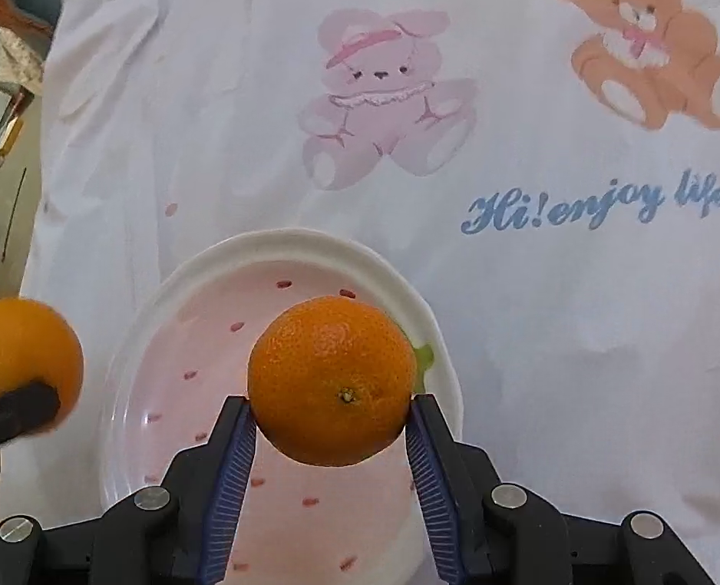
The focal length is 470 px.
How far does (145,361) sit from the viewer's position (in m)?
0.248

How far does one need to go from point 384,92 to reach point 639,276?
0.572 ft

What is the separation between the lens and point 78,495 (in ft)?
0.776

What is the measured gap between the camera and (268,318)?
0.245 m

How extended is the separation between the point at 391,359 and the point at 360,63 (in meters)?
0.232

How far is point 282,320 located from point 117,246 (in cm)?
23.0

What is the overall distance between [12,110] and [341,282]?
8.740 ft

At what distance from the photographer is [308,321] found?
0.369 ft

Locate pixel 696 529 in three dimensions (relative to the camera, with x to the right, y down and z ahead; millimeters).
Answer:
(133, 91, 132)

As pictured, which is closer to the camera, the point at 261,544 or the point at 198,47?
the point at 261,544

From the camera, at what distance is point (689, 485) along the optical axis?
0.139 meters

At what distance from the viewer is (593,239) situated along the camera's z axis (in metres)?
0.186

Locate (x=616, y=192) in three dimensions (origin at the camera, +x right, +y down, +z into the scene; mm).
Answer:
(116, -45, 188)

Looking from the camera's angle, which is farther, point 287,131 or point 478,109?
point 287,131

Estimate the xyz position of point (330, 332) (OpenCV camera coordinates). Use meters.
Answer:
(-0.007, 0.009, 0.110)

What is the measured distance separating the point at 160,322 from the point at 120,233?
0.290 feet

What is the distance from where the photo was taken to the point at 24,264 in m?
1.295

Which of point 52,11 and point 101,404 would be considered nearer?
point 101,404

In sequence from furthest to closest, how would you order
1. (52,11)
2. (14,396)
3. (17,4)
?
1. (52,11)
2. (17,4)
3. (14,396)

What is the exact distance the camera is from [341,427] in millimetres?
106

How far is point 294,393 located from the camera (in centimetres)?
10.5

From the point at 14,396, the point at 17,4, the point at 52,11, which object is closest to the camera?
the point at 14,396

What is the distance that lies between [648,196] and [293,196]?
186mm
